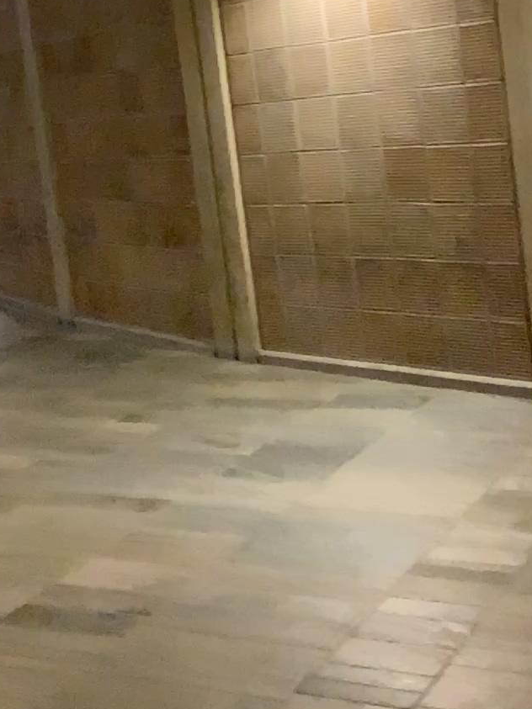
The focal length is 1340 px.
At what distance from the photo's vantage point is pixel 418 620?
3675mm

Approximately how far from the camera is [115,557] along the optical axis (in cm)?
437

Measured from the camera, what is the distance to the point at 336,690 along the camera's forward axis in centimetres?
335

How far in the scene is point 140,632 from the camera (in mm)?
3783

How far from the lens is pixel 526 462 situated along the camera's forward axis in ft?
15.9

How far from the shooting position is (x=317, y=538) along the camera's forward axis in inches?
171
